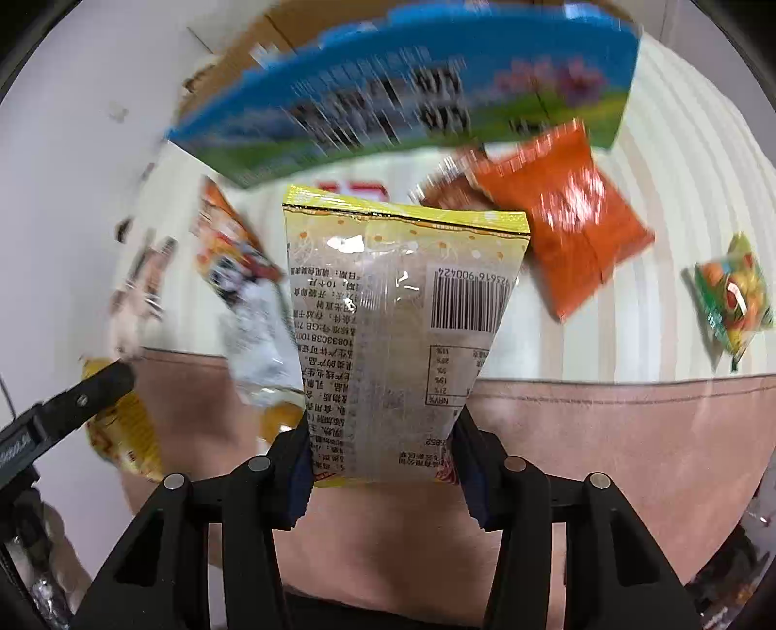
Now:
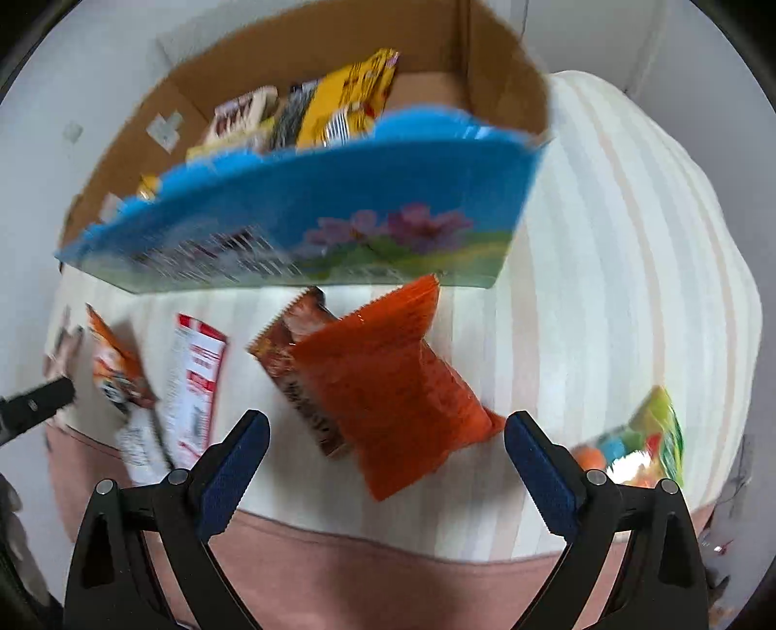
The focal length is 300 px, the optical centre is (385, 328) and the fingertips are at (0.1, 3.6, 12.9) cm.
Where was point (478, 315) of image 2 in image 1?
[608, 169]
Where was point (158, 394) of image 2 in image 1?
[283, 270]
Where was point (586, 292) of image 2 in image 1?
[670, 151]
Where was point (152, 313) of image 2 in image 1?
[274, 197]
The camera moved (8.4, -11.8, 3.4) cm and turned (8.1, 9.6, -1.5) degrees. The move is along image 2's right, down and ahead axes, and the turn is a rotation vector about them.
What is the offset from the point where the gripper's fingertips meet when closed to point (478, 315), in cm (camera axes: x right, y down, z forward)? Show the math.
Match in image 1: (608, 169)
Lens distortion: too large to triangulate
Depth by eye ≈ 16.5 cm
Right of the camera ≈ 5.3 cm
Down from the camera ≈ -0.7 cm
From the fingertips = (right, down, depth) − fingertips = (5.3, -0.7, 16.5) − (0.1, 3.6, 12.9) = (5.2, -4.3, 3.6) cm
Between the fingers? no
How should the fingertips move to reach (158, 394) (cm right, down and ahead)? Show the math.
Match in image 1: (283, 270)
Lens distortion: too large to triangulate
Depth by eye ≈ 20.1 cm
Right of the camera ≈ -19.8 cm
Down from the camera ≈ 5.7 cm
From the fingertips = (right, down, depth) − fingertips = (-19.8, 5.7, 20.1) − (0.1, 3.6, 12.9) = (-19.9, 2.1, 7.2) cm
Between the fingers? no
